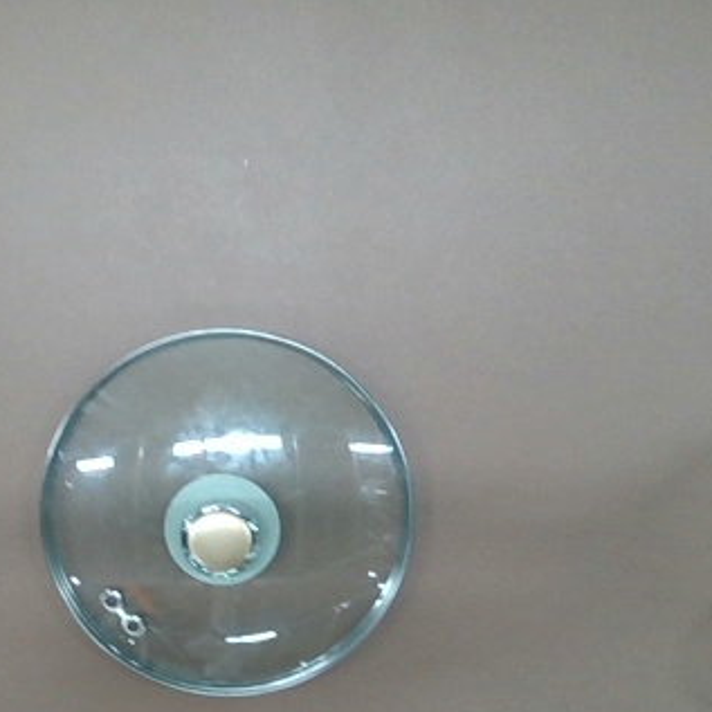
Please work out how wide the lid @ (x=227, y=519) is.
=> approximately 9.3 inches
